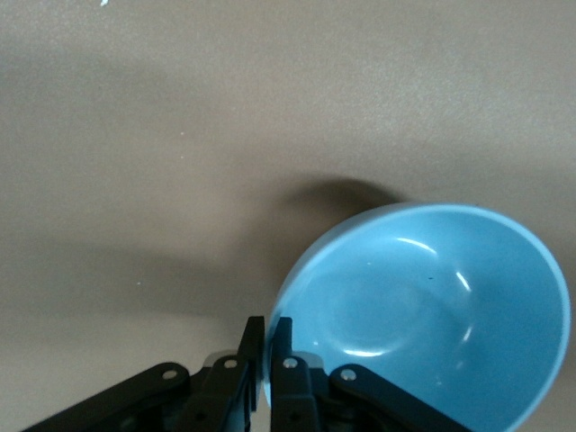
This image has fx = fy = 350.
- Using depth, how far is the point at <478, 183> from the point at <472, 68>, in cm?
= 5.5
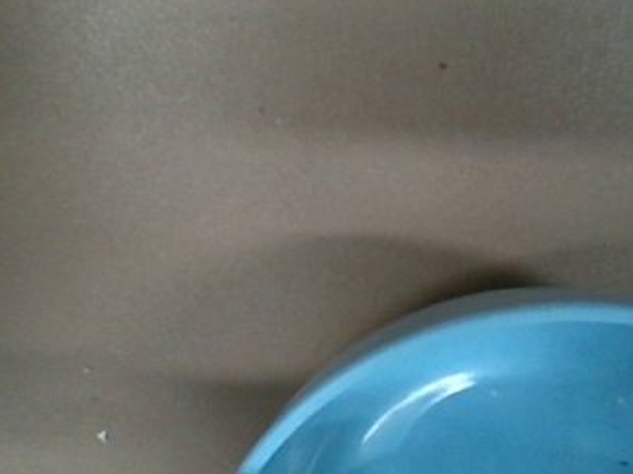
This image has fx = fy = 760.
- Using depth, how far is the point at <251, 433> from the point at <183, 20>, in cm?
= 9.7
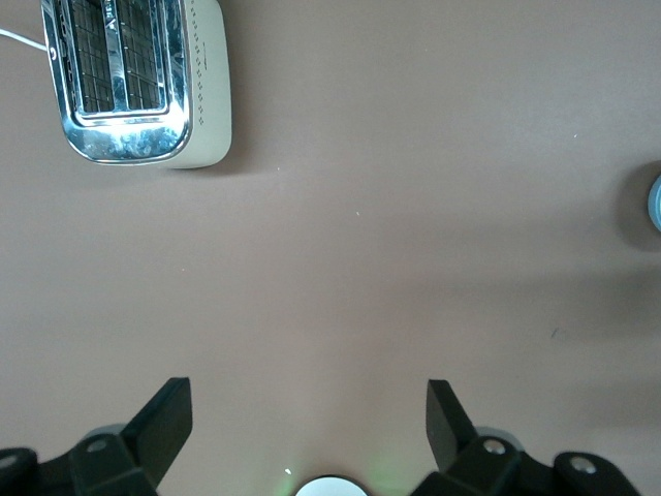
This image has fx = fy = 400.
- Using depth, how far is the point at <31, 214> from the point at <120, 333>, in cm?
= 23.9
